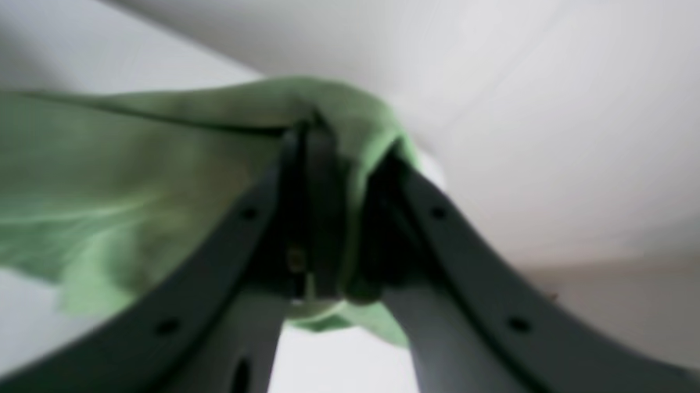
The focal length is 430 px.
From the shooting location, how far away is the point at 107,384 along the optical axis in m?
0.048

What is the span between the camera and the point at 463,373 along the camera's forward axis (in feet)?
0.219

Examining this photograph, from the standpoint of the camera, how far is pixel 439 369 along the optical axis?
0.253ft

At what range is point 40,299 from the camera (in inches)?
15.40

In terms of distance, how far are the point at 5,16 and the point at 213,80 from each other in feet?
0.707

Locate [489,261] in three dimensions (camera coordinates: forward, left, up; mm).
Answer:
(72, -23, -11)

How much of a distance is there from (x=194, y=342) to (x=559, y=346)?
0.046 m

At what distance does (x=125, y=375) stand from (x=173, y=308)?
0.013 metres

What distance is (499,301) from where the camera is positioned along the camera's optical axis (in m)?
0.063

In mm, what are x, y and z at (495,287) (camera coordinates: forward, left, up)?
(66, -22, -14)

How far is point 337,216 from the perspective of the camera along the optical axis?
3.83 inches

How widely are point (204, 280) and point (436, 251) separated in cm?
3.8

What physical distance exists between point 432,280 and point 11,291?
1.465 ft

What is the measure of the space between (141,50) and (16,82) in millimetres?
129

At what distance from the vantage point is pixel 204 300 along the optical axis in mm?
63

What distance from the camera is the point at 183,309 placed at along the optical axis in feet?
0.201

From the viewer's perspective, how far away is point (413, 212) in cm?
8.5

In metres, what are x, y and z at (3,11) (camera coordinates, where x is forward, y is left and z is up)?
(0.425, 0.358, 0.192)
